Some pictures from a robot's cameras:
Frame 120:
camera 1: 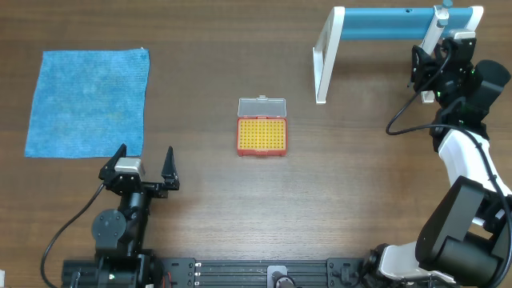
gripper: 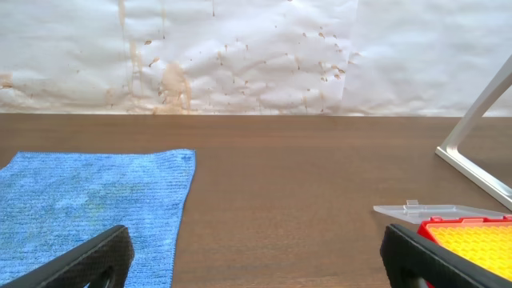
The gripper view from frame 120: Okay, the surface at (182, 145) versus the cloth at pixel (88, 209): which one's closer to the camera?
The cloth at pixel (88, 209)
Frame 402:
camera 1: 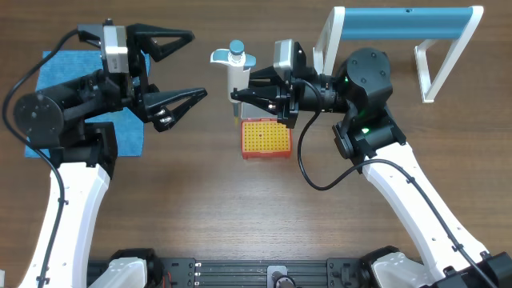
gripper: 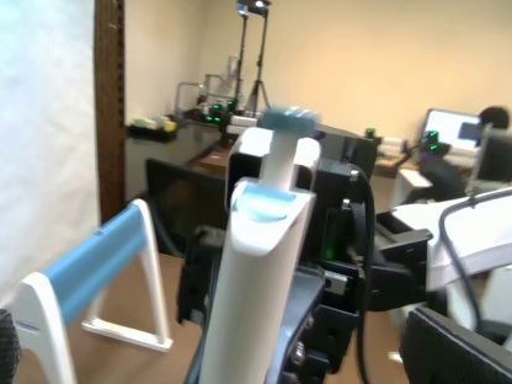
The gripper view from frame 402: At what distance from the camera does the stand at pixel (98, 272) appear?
505 mm
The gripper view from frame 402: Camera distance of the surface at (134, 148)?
2030 mm
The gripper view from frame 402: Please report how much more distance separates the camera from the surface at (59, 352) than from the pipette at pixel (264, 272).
278 mm
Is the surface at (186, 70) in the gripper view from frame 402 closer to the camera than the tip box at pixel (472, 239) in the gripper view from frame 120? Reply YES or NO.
NO
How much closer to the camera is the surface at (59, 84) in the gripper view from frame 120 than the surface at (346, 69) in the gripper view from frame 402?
2733 mm
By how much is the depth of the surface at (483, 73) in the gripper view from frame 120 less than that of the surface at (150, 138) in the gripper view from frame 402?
1675 mm
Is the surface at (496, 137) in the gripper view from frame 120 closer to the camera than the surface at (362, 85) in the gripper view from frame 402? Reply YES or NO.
YES
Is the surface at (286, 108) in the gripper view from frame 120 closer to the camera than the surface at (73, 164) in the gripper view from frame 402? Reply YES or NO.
YES
